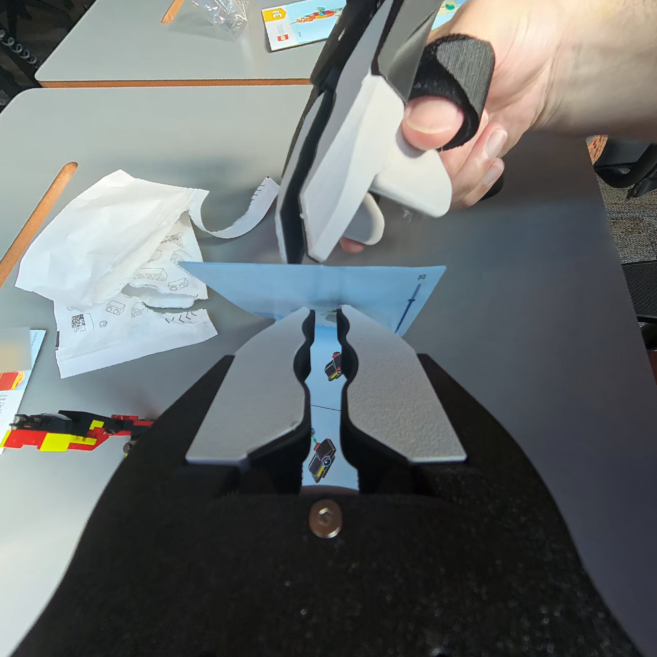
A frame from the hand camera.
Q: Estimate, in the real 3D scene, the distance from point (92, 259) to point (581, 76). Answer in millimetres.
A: 343 millimetres
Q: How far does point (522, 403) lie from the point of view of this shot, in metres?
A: 0.201 metres
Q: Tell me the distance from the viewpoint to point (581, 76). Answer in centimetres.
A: 15.0 centimetres
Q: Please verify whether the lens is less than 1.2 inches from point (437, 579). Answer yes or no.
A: no
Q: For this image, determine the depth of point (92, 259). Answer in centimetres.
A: 21.9 centimetres
